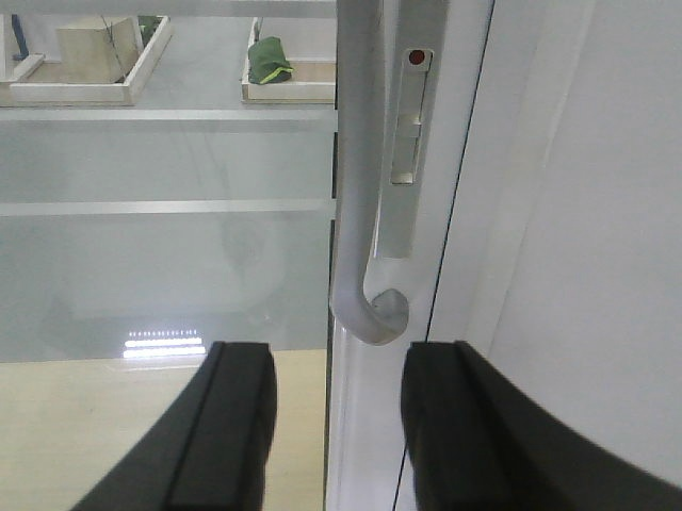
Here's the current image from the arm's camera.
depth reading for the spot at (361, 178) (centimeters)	30.5
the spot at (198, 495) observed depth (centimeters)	7.0
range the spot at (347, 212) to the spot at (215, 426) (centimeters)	24.2
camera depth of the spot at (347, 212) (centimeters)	32.0
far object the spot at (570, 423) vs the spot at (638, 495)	spot at (570, 423)
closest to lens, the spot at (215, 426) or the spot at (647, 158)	spot at (215, 426)
